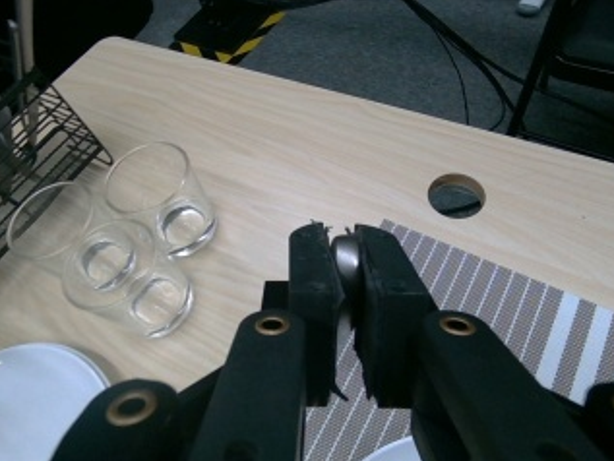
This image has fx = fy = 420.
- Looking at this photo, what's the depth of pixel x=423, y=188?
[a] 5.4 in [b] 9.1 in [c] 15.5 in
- c
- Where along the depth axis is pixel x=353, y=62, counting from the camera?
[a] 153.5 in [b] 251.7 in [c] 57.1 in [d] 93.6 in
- c
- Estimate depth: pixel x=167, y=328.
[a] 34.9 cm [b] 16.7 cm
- a
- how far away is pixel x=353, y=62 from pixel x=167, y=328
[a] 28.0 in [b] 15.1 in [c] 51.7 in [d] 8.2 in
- c
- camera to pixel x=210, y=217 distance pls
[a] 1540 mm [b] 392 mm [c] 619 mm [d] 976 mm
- b
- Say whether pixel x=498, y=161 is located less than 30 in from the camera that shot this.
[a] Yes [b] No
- a
